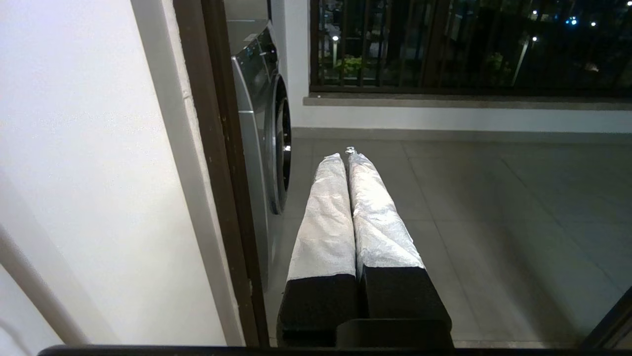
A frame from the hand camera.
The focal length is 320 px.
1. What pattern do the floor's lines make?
A grid of large tiles
2. Which lies at a shorter distance from the camera: the spot at (485, 112) or the point at (222, 149)? Tell me briefly.
Looks like the point at (222, 149).
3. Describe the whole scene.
A gripper with two white-covered fingers on black bases reaches over a grey tiled floor. On the left, past a white wall and a dark brown frame, stands a grey front-loading machine with a round door. At the back, a barred window looks out on a night view with lights and some greenery.
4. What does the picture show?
A gripper with white-wrapped fingers points through a doorway into a tiled space with a front-loading laundry machine and a dark window.
